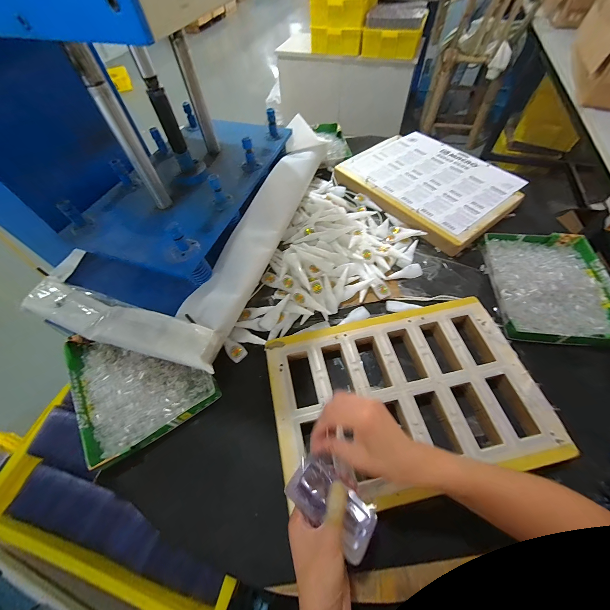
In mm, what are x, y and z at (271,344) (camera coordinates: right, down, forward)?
(-60, 70, 475)

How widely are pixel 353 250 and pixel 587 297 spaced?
0.462m

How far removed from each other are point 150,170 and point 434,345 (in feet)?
2.003

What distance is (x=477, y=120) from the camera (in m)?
2.113

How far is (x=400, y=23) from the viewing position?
5.698 feet

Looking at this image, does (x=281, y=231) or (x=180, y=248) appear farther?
(x=281, y=231)

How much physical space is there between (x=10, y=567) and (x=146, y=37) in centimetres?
91.3

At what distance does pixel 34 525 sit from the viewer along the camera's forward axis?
0.552 m

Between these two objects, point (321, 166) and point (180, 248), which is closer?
point (180, 248)

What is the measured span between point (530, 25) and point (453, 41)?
0.422 m

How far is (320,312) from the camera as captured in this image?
0.534 meters

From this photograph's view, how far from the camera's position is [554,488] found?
29.0cm

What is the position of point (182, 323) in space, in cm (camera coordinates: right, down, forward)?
(-20.7, 3.1, 44.3)

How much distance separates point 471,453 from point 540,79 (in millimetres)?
2441

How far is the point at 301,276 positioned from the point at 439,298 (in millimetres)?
293

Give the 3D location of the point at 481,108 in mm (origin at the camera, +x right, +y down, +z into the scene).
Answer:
(1399, -1558, 2087)

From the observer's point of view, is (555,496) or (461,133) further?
(461,133)

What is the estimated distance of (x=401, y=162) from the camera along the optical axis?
76.1 centimetres

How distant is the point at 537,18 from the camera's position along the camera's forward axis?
1.556m

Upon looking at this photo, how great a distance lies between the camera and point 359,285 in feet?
1.801

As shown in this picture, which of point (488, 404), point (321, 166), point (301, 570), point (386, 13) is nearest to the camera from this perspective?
point (301, 570)

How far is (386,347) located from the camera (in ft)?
1.534

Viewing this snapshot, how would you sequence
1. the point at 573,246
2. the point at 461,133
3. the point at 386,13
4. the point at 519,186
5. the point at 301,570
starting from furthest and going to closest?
the point at 461,133 → the point at 386,13 → the point at 519,186 → the point at 573,246 → the point at 301,570
